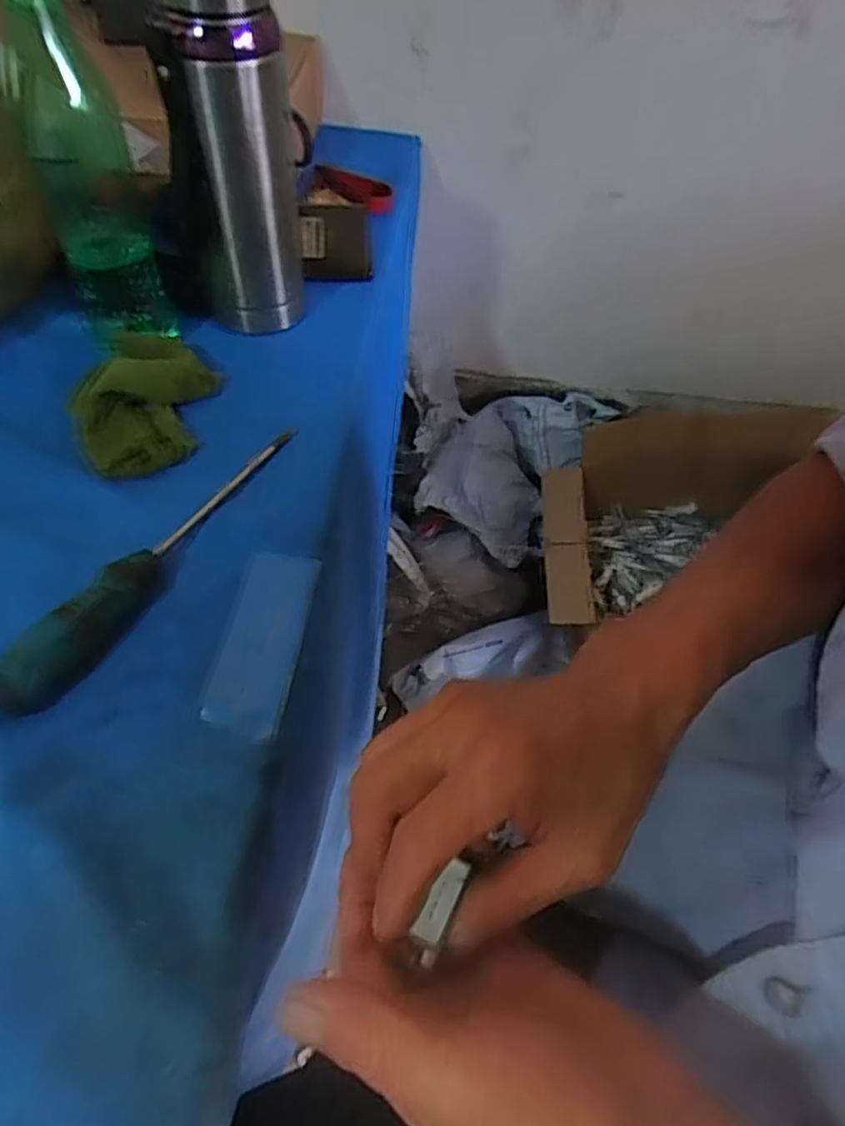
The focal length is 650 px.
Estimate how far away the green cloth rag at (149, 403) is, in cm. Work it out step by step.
Opposite edges: (74, 392), (219, 391)
Actual size ≈ 10.3 cm
Size in the image = √((219 - 74)² + (392 - 391)²) = 145 px
Distance = focal length · actual size / size in the image = 650 · 10.3 / 145 = 46.2 cm
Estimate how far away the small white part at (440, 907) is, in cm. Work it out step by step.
Opposite edges: (461, 858), (421, 945)
Actual size ≈ 3.8 cm
Size in the image = √((461 - 421)² + (945 - 858)²) = 96 px
Distance = focal length · actual size / size in the image = 650 · 3.8 / 96 = 25.7 cm
